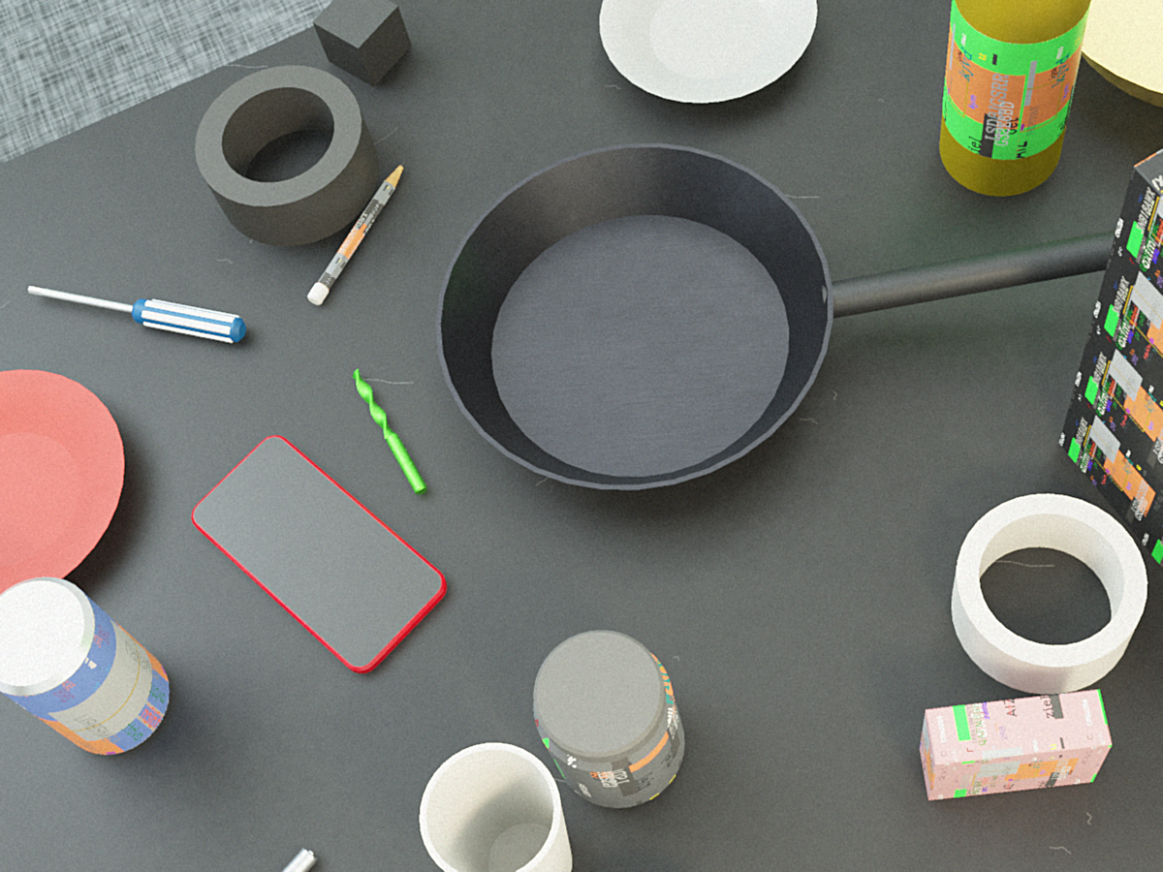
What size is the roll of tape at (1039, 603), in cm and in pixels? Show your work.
True size ≈ 10.9 cm
Endpoints: (1003, 683), (1087, 502)
Apparent size = √((1087 - 1003)² + (683 - 502)²) = 200 px
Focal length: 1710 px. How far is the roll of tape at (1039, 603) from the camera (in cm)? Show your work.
Depth = focal length × true size / apparent size = 1710 × 10.9 / 200 = 93.2 cm
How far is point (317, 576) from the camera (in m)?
1.02
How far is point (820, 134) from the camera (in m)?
1.12
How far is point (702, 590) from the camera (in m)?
0.99
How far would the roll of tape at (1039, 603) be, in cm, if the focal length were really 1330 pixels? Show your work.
Depth = focal length × true size / apparent size = 1330 × 10.9 / 200 = 72.5 cm
